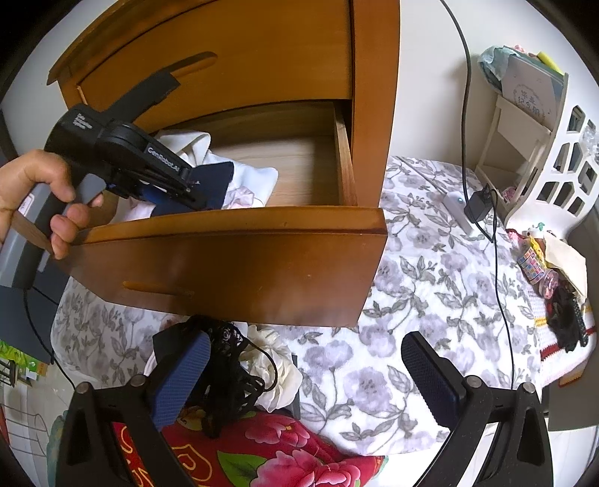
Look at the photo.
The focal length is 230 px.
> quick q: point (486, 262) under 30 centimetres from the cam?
no
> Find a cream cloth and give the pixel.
(277, 371)
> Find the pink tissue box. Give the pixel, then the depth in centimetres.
not in frame
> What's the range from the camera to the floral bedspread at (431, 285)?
36.2 centimetres
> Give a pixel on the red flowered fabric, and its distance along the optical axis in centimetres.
(262, 450), 16.0 centimetres
